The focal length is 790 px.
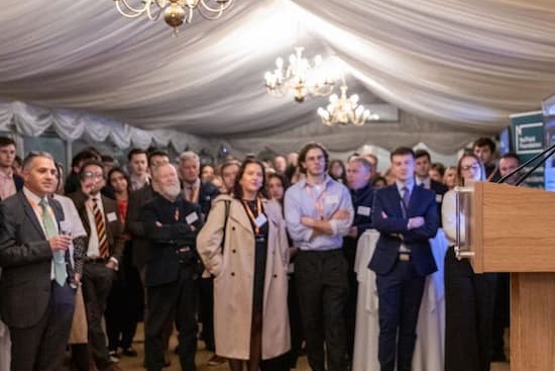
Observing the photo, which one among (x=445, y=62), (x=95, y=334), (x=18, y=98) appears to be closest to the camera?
(x=95, y=334)

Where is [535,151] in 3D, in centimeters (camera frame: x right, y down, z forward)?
(265, -36, 789)

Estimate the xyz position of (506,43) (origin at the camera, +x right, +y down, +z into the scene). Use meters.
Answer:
(1.60, -0.99, 5.39)

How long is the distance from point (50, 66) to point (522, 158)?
189 inches

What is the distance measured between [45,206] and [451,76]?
4.56m

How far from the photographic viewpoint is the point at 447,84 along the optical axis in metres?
8.45

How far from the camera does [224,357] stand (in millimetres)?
5484

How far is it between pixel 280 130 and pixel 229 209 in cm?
1295

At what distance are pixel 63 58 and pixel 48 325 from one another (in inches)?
153

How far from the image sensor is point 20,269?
427 cm

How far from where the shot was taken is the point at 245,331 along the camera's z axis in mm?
5420

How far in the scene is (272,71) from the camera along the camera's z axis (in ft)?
37.4

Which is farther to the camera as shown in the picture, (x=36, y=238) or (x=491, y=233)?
(x=36, y=238)

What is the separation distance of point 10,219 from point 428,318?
2.94 meters

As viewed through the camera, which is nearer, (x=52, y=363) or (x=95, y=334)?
(x=52, y=363)

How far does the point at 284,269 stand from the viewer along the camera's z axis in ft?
18.5

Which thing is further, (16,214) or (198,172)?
(198,172)

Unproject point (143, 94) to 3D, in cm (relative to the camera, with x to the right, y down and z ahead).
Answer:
(-173, -119, 1052)

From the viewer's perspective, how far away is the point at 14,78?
8129 millimetres

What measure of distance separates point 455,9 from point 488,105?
5.02 meters

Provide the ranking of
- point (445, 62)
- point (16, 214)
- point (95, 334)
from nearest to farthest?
point (16, 214)
point (95, 334)
point (445, 62)

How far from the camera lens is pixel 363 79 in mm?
13523

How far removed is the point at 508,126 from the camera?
1274 cm
